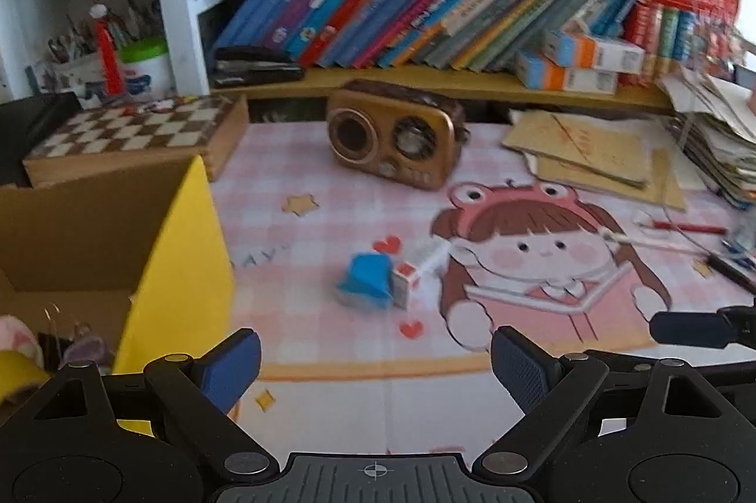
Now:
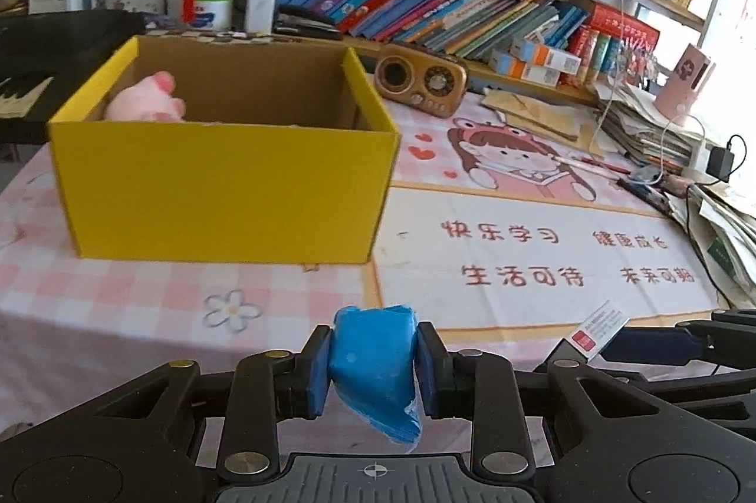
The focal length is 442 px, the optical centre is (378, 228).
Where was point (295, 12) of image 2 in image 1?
[238, 55]
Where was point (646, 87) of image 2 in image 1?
[734, 76]
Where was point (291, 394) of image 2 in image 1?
on the gripper
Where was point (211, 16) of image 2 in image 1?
[147, 79]
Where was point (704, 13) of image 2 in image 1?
out of view
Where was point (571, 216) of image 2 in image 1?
hidden
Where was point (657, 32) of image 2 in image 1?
out of view
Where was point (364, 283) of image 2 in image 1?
out of view
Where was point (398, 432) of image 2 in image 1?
out of view
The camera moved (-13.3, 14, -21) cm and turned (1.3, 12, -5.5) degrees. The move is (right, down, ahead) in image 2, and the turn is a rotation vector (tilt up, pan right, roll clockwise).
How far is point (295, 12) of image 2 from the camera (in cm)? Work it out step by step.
In image 1: (238, 55)
Lens distortion: too large to triangulate
Estimated depth ~ 73.0 cm
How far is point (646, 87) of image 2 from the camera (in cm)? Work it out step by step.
In image 1: (734, 76)
Lens distortion: too large to triangulate
Estimated depth ~ 84.0 cm
